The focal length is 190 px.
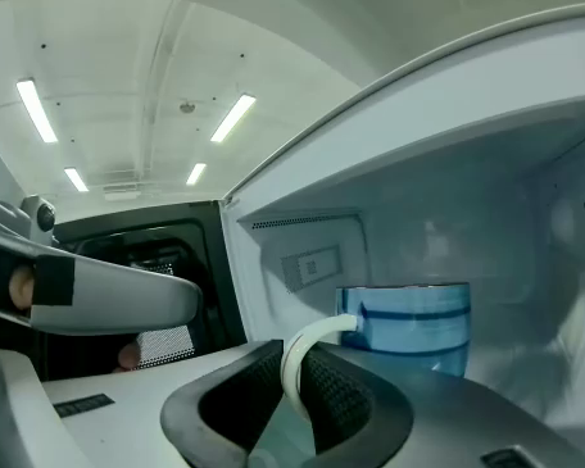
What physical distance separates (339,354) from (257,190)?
136 mm

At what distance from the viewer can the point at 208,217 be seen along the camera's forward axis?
0.674 feet

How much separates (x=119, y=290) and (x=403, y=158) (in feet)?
0.453

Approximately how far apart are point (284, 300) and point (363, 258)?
193 millimetres

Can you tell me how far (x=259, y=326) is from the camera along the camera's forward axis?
0.215m

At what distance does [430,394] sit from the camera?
0.042 metres

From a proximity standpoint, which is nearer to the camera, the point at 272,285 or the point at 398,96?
the point at 398,96

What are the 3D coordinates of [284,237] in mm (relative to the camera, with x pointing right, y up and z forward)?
(-11, -5, 261)

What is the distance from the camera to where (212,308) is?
0.653 feet

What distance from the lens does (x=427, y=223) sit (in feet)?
0.945

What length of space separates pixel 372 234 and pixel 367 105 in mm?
316

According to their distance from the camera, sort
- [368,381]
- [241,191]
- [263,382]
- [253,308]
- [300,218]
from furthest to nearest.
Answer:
[300,218]
[253,308]
[241,191]
[263,382]
[368,381]

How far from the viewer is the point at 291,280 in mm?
274

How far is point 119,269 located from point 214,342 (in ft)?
0.564

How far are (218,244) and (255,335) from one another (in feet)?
0.378

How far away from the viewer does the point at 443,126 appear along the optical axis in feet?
0.184

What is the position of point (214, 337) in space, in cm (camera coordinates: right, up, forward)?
(-9.0, -11.8, 19.7)

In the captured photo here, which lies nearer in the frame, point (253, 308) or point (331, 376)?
point (331, 376)

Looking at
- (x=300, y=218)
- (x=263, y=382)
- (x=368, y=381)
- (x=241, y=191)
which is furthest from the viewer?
(x=300, y=218)

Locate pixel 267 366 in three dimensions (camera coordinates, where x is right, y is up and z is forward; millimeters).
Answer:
(-13, -64, 83)

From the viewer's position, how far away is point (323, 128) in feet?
0.325

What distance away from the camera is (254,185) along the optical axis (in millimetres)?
166

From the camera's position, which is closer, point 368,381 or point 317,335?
point 368,381
